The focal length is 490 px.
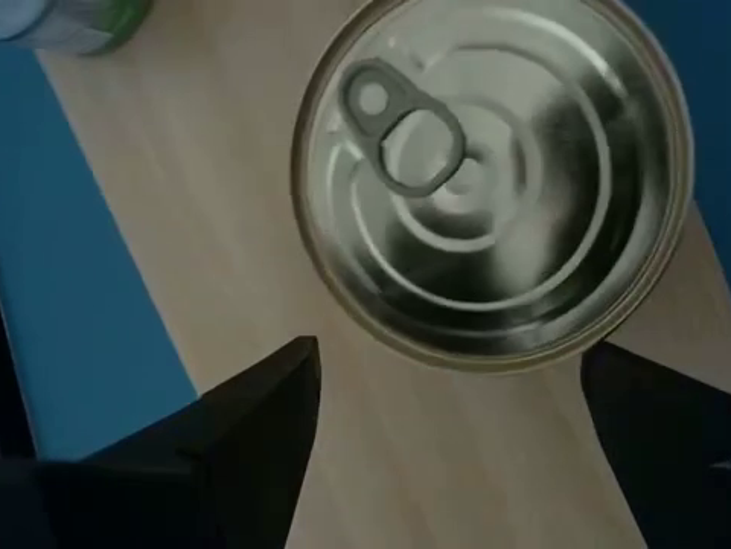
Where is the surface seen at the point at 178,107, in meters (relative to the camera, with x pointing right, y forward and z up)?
(-0.068, 0.187, 0.061)

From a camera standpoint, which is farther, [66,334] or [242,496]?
[66,334]

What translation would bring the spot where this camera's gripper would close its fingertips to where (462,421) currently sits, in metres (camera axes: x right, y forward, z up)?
(0.011, 0.052, -0.028)

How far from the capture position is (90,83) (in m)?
0.204

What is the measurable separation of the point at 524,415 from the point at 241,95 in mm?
142

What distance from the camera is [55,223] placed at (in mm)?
299

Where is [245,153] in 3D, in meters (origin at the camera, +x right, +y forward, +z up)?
(-0.041, 0.177, 0.042)

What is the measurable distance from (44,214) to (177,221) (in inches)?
6.03

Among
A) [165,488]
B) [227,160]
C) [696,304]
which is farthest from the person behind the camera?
[227,160]

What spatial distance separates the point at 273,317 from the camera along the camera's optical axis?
0.186 m

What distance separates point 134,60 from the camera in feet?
0.629

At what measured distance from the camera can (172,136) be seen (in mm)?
191

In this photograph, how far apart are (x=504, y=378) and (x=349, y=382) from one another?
0.056m

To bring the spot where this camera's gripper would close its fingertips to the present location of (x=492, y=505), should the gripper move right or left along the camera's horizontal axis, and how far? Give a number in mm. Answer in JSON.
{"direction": "right", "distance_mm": 22}

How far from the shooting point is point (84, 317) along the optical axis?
30.6 centimetres

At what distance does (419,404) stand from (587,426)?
0.054 metres

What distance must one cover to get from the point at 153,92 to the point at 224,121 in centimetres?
3.4

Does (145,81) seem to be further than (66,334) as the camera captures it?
No

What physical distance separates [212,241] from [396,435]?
9.9 centimetres

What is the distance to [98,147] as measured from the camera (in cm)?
21.0

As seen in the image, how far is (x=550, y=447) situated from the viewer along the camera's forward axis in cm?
14.9

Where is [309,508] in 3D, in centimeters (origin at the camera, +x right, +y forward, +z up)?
(-2.2, 19.7, -9.3)

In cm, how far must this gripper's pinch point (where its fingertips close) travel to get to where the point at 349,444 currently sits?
8.9

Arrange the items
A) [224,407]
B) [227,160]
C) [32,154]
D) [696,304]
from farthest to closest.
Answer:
[32,154] → [227,160] → [696,304] → [224,407]

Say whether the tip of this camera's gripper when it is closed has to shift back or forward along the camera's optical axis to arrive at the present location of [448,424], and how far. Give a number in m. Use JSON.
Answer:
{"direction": "forward", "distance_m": 0.055}

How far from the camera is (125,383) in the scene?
303 millimetres
